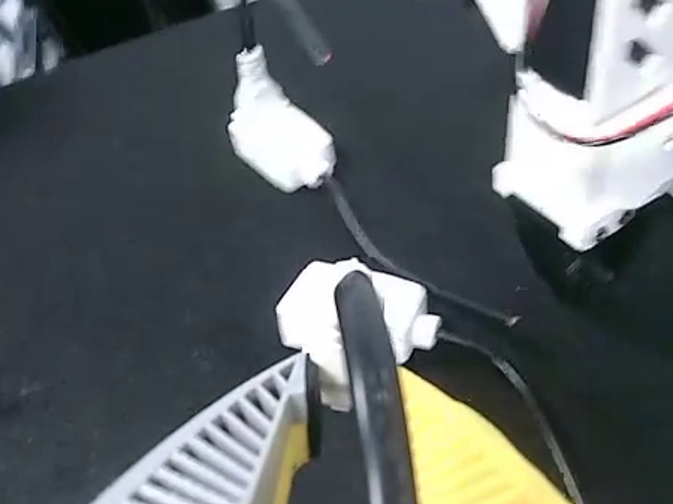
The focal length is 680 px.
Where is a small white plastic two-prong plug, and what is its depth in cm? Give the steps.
Position in the image: (274, 136)
Edges: (238, 86), (315, 185)
Apparent span = √((315 - 238)² + (185 - 86)²) = 125 px
Actual span ≈ 6.0 cm
Distance from the camera = focal length × actual span / apparent span = 680 × 6.0 / 125 = 32.6 cm
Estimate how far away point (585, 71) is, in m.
0.176
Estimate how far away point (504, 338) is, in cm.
25.6
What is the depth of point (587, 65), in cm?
17.4
